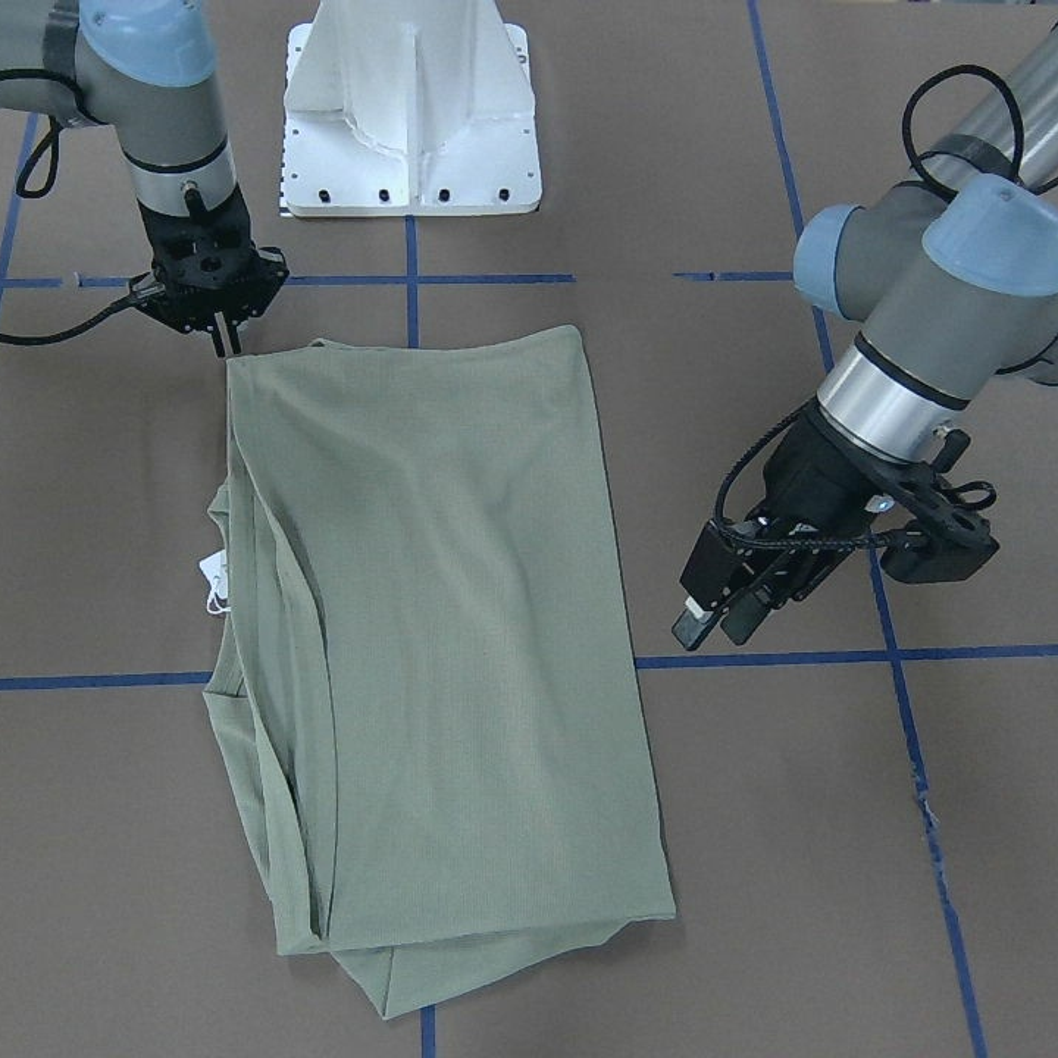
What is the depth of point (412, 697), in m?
0.816
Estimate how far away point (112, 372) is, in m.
0.932
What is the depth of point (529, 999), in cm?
73.0
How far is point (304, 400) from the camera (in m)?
0.915
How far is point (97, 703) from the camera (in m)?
0.809
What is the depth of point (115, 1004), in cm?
72.3
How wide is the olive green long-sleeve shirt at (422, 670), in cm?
35.3
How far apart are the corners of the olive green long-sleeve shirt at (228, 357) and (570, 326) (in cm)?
31.9
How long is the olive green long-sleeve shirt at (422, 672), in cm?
55.3
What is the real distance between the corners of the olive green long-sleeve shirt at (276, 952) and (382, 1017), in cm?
8.9
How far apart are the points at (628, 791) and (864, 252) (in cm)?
42.9
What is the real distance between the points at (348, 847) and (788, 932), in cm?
33.6
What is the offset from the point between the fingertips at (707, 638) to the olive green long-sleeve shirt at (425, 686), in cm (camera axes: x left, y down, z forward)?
20.4, 5.0, 10.9
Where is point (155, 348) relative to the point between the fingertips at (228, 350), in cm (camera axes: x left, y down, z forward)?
7.9, -0.9, 3.9
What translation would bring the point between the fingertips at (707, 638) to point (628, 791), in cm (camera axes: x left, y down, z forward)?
4.5, 12.6, 7.7
